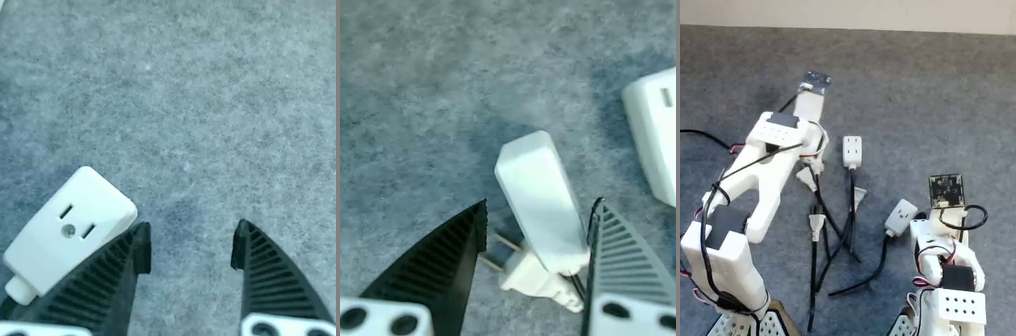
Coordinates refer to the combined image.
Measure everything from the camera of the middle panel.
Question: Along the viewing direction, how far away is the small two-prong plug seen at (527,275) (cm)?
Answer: Close to 15 cm.

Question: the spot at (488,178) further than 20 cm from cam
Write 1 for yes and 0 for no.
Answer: 0

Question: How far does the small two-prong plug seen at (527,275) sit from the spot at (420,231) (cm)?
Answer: Approximately 6 cm.

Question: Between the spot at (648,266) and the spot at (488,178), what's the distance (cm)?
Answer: I get 8 cm.

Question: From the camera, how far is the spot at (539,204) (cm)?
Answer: I'd estimate 14 cm.

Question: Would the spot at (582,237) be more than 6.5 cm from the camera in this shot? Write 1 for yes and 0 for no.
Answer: 1

